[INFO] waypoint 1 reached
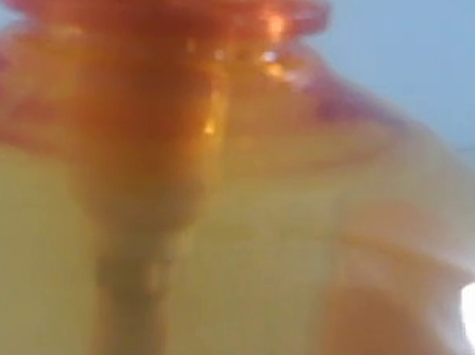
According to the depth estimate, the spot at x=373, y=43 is 51.2 centimeters from the camera.
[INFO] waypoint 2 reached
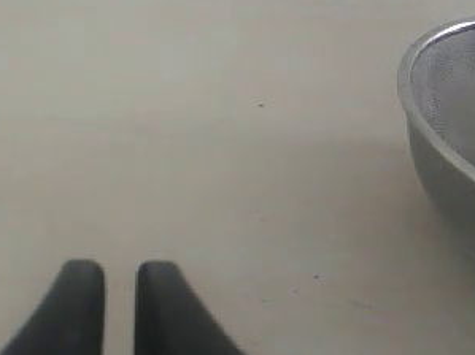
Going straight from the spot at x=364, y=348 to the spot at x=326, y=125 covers 17.7 centimeters.
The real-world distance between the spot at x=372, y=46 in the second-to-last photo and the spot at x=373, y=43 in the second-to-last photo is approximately 0.2 centimeters.
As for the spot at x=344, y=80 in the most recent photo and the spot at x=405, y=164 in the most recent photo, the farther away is the spot at x=344, y=80 in the most recent photo.
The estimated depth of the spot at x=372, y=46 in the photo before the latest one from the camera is 51.3 centimeters.
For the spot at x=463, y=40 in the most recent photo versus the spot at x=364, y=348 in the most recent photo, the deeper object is the spot at x=463, y=40 in the most recent photo.
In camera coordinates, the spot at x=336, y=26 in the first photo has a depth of 49.7 centimeters.
